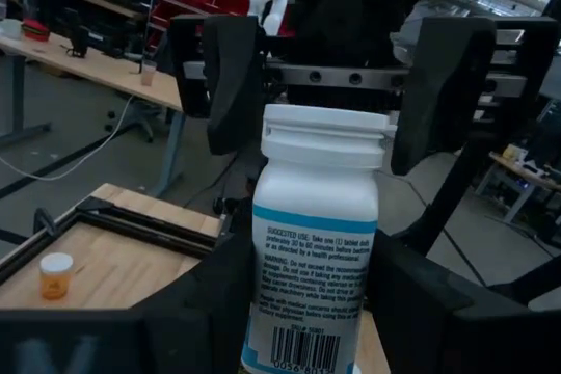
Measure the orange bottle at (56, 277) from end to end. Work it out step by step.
Physical span: about 7.9 cm
Opposite edges: (56, 252), (56, 299)
Span in the image = 299 - 252 = 47 px
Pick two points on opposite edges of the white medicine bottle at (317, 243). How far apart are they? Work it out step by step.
Physical span: about 3.3 cm
Opposite edges: (252, 237), (372, 248)
Span in the image = sqrt((372 - 252)^2 + (248 - 237)^2) = 121 px
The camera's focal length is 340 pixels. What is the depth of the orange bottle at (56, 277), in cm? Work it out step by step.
Depth = focal length * physical span / span in the image = 340 * 7.9 / 47 = 57.1 cm
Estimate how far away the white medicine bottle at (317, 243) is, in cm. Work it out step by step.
Depth = focal length * physical span / span in the image = 340 * 3.3 / 121 = 9.3 cm
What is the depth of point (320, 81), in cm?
17.8
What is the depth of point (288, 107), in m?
0.089
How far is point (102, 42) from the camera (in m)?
2.442
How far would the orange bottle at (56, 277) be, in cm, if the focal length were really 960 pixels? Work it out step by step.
Depth = focal length * physical span / span in the image = 960 * 7.9 / 47 = 161.4 cm
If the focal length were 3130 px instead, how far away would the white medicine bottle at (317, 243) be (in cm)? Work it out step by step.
Depth = focal length * physical span / span in the image = 3130 * 3.3 / 121 = 85.4 cm
